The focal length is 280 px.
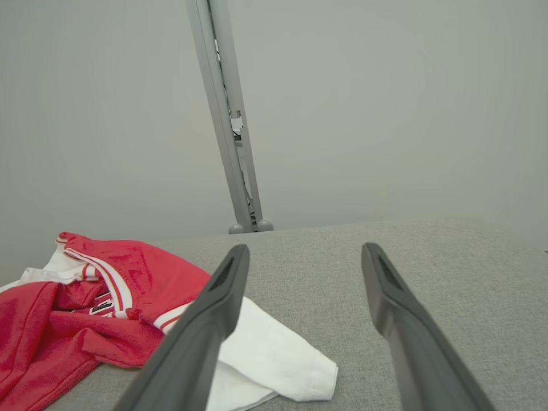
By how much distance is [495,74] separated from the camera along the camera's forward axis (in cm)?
51.0

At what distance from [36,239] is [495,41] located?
1.096 metres

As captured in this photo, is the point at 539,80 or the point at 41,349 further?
the point at 539,80

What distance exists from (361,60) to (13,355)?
2.027ft

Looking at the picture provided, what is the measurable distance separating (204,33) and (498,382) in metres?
0.623

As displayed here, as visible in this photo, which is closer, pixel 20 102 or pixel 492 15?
pixel 492 15

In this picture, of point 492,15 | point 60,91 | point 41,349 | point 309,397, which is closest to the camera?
point 309,397

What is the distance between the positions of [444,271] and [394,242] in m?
0.074

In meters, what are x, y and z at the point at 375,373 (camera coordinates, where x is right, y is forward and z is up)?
(0.074, 0.198, -0.123)

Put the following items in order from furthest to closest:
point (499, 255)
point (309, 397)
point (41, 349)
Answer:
point (499, 255), point (41, 349), point (309, 397)

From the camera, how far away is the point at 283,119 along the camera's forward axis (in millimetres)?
578

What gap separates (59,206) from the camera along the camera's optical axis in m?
0.671

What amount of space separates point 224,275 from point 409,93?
0.585 meters

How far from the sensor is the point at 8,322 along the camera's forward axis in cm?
24.3

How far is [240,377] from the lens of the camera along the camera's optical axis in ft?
0.684

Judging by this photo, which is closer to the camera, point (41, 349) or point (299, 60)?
point (41, 349)

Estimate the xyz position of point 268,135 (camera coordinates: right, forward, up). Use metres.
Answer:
(-0.011, 0.595, 0.149)

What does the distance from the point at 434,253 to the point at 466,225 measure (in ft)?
0.345

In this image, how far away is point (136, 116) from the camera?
1.914 ft

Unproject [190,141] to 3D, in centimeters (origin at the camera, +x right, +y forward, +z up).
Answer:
(-17.3, 60.3, 13.5)

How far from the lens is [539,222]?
25.27 inches

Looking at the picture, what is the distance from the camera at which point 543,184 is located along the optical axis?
59.8 centimetres

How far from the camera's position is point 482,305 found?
23.9 cm
